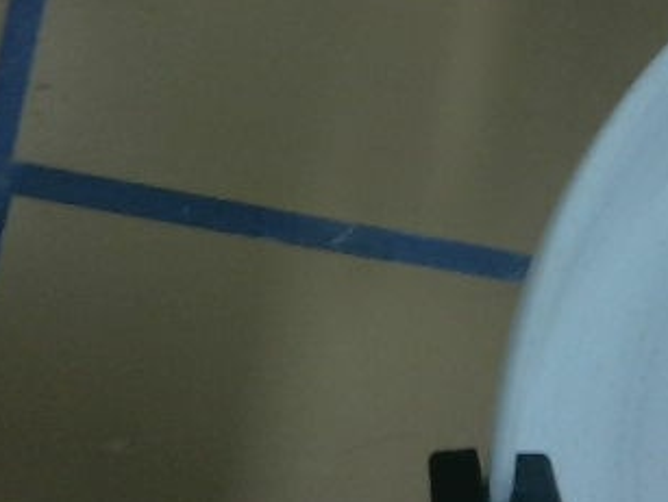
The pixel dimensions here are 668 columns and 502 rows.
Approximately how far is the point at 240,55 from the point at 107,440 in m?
0.124

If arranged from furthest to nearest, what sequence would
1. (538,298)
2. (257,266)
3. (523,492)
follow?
(257,266) > (538,298) > (523,492)

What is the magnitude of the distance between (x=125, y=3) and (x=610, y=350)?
179mm

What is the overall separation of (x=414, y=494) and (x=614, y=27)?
0.550ft

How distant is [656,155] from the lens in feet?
0.618

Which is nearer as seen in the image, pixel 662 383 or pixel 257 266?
pixel 662 383

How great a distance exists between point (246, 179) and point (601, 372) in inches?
5.83

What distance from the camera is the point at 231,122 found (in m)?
0.309

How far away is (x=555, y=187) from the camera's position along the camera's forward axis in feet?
1.078

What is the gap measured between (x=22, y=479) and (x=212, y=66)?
0.448ft

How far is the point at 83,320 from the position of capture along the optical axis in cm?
31.3

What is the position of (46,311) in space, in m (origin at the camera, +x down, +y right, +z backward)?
(0.018, -0.085, -0.311)

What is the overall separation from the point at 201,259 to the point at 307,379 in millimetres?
51

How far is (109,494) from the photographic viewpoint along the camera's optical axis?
0.324 metres

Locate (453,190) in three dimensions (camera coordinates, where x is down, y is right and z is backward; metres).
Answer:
(-0.020, 0.039, -0.323)

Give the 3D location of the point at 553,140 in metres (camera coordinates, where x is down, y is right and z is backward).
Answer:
(-0.036, 0.072, -0.325)

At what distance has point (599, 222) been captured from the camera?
188mm

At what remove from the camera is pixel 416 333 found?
330 millimetres

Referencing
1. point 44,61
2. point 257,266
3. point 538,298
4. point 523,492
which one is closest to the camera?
point 523,492

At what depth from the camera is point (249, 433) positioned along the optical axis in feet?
1.073

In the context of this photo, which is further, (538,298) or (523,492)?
(538,298)

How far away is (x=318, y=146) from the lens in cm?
31.4

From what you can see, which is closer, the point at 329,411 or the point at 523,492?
the point at 523,492
